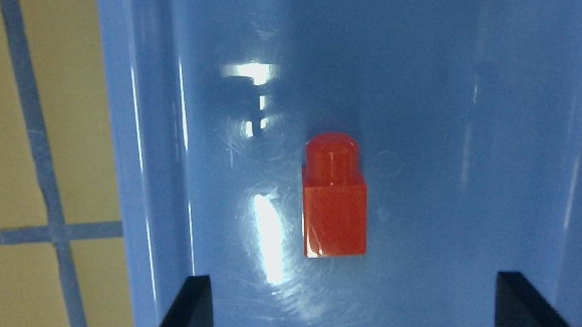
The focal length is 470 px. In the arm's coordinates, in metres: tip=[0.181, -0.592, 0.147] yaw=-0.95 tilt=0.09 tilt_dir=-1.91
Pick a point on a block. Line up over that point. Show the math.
Block: at (334, 198)
Where the gripper would land: (333, 209)
Error right in the picture ≈ 0.000 m
Error up in the picture ≈ 0.006 m
Picture right, in the arm's axes = (cos(yaw), sin(yaw)) = (cos(-0.95), sin(-0.95)) = (0.582, -0.813)
Picture up, in the arm's axes = (-sin(yaw), cos(yaw)) = (0.813, 0.582)
Move = error right × picture right + error up × picture up = 0.000 × (0.582, -0.813) + 0.006 × (0.813, 0.582) = (0.005, 0.003) m
Target = tip + move = (0.181, -0.592) + (0.005, 0.003) = (0.186, -0.589) m
Distance to move = √(0.005² + 0.003²) = 0.006 m
Lined up to begin with (within 0.02 m)? 0.006 < 0.02, so yes
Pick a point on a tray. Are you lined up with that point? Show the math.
Tray: at (153, 75)
Where the gripper would land: (333, 209)
Error right in the picture ≈ -0.086 m
Error up in the picture ≈ 0.066 m
Picture right, in the arm's axes = (cos(yaw), sin(yaw)) = (cos(-0.95), sin(-0.95)) = (0.582, -0.813)
Picture up, in the arm's axes = (-sin(yaw), cos(yaw)) = (0.813, 0.582)
Move = error right × picture right + error up × picture up = -0.086 × (0.582, -0.813) + 0.066 × (0.813, 0.582) = (0.004, 0.108) m
Target = tip + move = (0.181, -0.592) + (0.004, 0.108) = (0.185, -0.484) m
Distance to move = √(0.004² + 0.108²) = 0.108 m
Lined up (within 0.02 m)? 0.108 ≥ 0.02, so no
